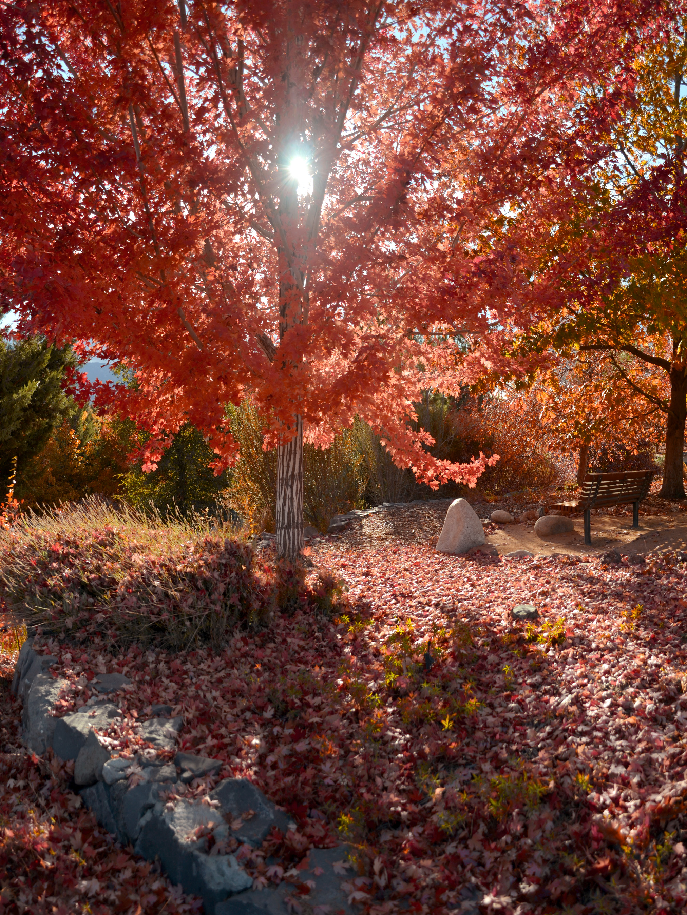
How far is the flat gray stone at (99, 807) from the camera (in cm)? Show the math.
Edge pixels: (90, 785), (115, 833)
True size ≈ 29.0 cm
Apparent size = √((115 - 90)² + (833 - 785)²) = 54 px
Focal length ≈ 830 px
Distance = focal length × true size / apparent size = 830 × 29.0 / 54 = 445.7 cm
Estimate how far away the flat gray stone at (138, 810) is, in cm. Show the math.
Edge pixels: (156, 783), (120, 839)
True size ≈ 33.4 cm
Apparent size = √((156 - 120)² + (839 - 783)²) = 67 px
Distance = focal length × true size / apparent size = 830 × 33.4 / 67 = 413.8 cm
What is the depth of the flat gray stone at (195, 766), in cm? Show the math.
Edge pixels: (175, 757), (220, 766)
True size ≈ 25.1 cm
Apparent size = √((220 - 175)² + (766 - 757)²) = 46 px
Distance = focal length × true size / apparent size = 830 × 25.1 / 46 = 452.9 cm
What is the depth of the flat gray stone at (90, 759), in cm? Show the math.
Edge pixels: (99, 740), (75, 784)
True size ≈ 28.0 cm
Apparent size = √((99 - 75)² + (784 - 740)²) = 50 px
Distance = focal length × true size / apparent size = 830 × 28.0 / 50 = 464.8 cm
